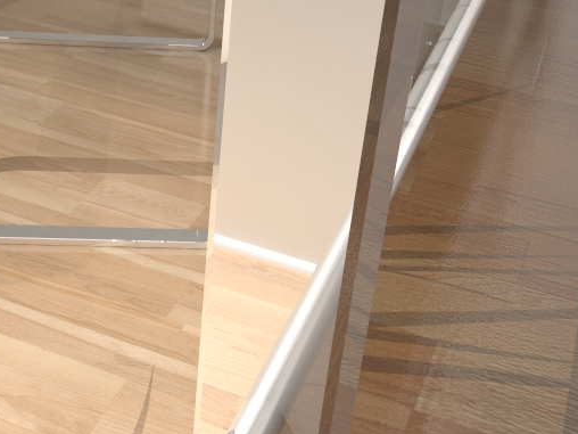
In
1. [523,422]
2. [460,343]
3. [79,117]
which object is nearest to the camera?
[523,422]

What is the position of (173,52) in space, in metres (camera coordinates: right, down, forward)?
(-0.19, -0.27, 1.60)

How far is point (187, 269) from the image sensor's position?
3.78 feet

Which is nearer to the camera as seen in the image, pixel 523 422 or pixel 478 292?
pixel 523 422

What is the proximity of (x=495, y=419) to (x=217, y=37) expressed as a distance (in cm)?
134

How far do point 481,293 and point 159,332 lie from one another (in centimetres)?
66

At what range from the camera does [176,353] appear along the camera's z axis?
3.42 ft

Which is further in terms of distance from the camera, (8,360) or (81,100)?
(81,100)

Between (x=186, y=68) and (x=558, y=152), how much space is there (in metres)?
1.07

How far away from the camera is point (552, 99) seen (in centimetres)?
60

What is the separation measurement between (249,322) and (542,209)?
330mm

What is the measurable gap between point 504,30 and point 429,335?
12.9 inches

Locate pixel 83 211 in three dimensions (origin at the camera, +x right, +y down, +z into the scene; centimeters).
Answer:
(-25, -1, 122)

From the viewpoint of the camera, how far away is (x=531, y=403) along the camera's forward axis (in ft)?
1.29

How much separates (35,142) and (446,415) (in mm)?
1047

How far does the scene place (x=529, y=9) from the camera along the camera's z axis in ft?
2.34

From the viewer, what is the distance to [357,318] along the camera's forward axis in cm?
21

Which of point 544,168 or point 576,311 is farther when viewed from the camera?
point 544,168

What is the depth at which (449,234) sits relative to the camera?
478mm

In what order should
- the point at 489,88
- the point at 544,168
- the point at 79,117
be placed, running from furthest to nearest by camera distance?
the point at 79,117, the point at 489,88, the point at 544,168

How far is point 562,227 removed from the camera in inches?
19.4

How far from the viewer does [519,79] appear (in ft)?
2.03

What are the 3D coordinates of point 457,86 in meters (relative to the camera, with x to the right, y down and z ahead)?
(0.10, -0.08, 0.60)
